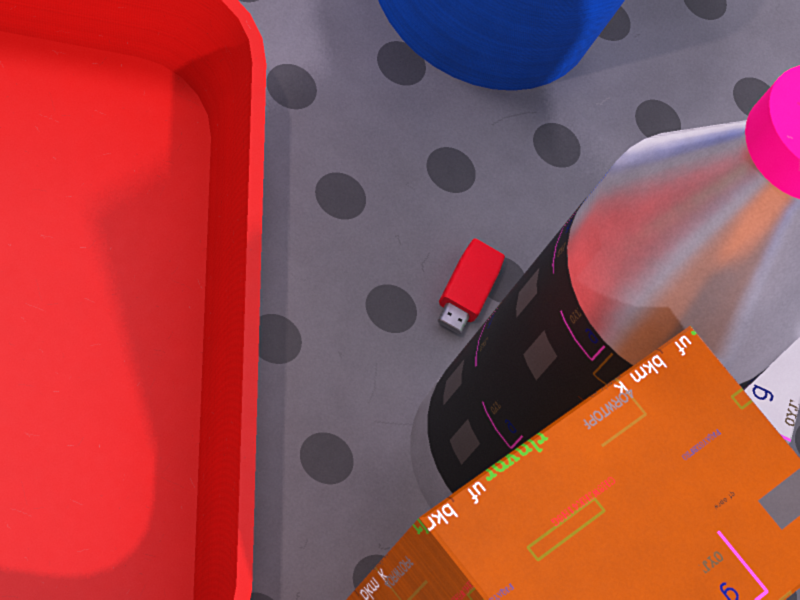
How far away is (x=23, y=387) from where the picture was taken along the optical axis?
75.1 cm

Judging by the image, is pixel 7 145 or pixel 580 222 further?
pixel 7 145

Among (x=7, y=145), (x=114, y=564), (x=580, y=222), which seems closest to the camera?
(x=580, y=222)

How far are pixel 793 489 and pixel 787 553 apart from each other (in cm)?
1.7

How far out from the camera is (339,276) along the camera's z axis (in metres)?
0.806

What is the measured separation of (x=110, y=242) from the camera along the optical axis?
0.782m

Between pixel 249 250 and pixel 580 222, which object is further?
pixel 249 250

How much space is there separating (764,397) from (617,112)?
5.12 inches

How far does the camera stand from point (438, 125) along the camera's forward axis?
2.769ft

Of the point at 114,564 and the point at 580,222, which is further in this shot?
the point at 114,564

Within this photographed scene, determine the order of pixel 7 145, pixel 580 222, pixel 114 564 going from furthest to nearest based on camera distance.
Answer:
pixel 7 145, pixel 114 564, pixel 580 222

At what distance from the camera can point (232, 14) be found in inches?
30.70

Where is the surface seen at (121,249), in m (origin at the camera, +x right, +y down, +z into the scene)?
(-0.081, -0.015, 0.782)

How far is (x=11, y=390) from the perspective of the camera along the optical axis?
2.459 feet

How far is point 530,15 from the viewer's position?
0.821 m

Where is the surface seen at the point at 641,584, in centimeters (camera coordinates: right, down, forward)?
(5.5, 6.5, 61.1)

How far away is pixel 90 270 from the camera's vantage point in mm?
775

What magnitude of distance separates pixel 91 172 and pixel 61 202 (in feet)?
0.047

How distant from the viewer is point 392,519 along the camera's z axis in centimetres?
77.5

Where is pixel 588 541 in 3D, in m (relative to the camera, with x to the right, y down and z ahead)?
(0.043, 0.055, 0.612)

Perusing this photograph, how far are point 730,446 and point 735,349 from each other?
3.7 centimetres

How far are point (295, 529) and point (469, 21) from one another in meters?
0.173
